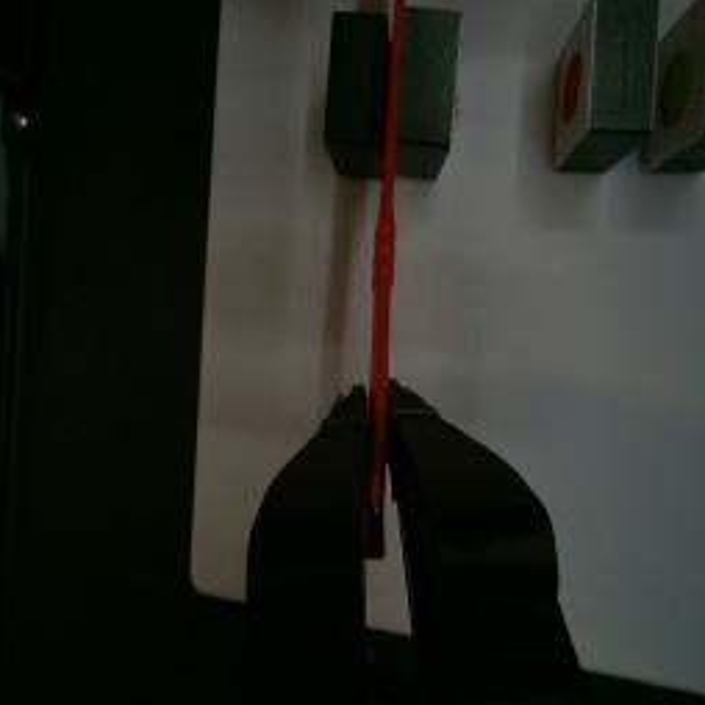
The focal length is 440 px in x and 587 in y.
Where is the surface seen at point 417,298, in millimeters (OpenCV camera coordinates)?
(29, -18, 193)

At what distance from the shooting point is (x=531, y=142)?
0.186 metres

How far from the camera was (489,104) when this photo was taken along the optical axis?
0.188 m

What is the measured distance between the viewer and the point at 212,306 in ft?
0.683

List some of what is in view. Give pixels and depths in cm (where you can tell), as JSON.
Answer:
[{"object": "board", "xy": [550, 359], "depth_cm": 18.6}, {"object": "block", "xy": [353, 98], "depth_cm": 16.2}, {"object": "knife", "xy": [384, 262]}]

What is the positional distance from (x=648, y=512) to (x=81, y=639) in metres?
0.276

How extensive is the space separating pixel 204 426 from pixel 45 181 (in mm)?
125

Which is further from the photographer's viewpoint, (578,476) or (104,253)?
(104,253)

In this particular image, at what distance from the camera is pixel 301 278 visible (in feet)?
0.660

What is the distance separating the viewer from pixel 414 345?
19.4 centimetres

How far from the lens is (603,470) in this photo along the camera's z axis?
183 mm

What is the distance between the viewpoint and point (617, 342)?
0.182 meters

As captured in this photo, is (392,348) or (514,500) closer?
(514,500)

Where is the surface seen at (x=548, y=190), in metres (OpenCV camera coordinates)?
(0.084, -0.052, 0.185)

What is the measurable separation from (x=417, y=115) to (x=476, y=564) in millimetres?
123

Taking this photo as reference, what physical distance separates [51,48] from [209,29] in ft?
0.276

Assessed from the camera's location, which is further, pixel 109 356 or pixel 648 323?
pixel 109 356

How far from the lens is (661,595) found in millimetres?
181
